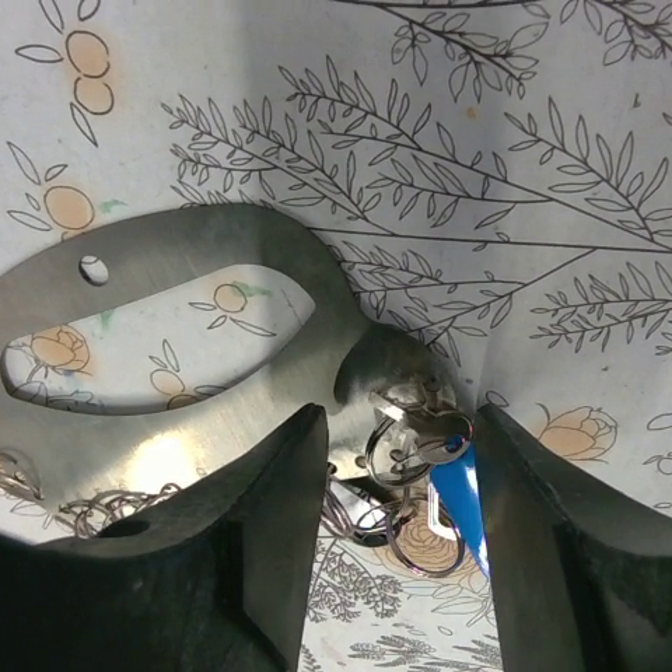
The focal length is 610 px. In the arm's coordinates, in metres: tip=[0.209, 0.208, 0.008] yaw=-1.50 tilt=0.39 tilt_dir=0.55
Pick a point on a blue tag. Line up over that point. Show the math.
Blue tag: at (452, 476)
Spot straight below the gripper: (400, 417)
Gap right in the picture ≈ 0.014 m
Gap up in the picture ≈ -0.015 m
Picture right, in the arm's axes = (cos(yaw), sin(yaw)) = (cos(-1.50), sin(-1.50)) = (0.071, -0.997)
Picture up, in the arm's axes = (-sin(yaw), cos(yaw)) = (0.997, 0.071)
Move = gap right × picture right + gap up × picture up = 0.014 × (0.071, -0.997) + (-0.015) × (0.997, 0.071) = (-0.014, -0.015) m
Target = tip + move = (0.209, 0.208) + (-0.014, -0.015) = (0.195, 0.193) m
Length of the move = √((-0.014)² + (-0.015)²) = 0.021 m
Lined up before the move (within 0.02 m)? 0.021 ≥ 0.02, so no
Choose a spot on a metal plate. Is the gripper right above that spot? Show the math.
Metal plate: at (86, 454)
Spot straight below the gripper: (400, 417)
Gap right in the picture ≈ -0.097 m
Gap up in the picture ≈ -0.028 m
Picture right, in the arm's axes = (cos(yaw), sin(yaw)) = (cos(-1.50), sin(-1.50)) = (0.071, -0.997)
Picture up, in the arm's axes = (-sin(yaw), cos(yaw)) = (0.997, 0.071)
Move = gap right × picture right + gap up × picture up = -0.097 × (0.071, -0.997) + (-0.028) × (0.997, 0.071) = (-0.035, 0.095) m
Target = tip + move = (0.209, 0.208) + (-0.035, 0.095) = (0.174, 0.303) m
Length of the move = √((-0.035)² + 0.095²) = 0.101 m
Lined up (within 0.02 m)? 0.101 ≥ 0.02, so no
